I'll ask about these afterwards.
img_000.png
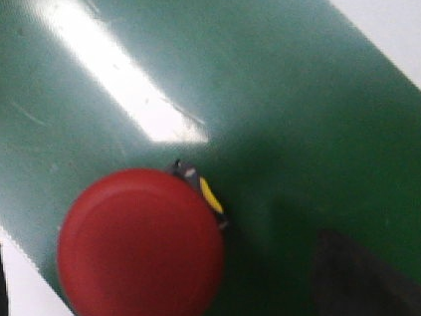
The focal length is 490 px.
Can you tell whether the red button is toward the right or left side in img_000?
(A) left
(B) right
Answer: A
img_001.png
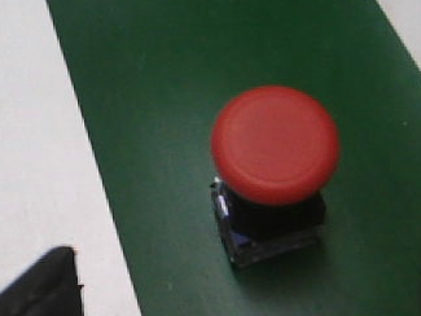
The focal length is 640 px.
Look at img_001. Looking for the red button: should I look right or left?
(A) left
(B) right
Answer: B
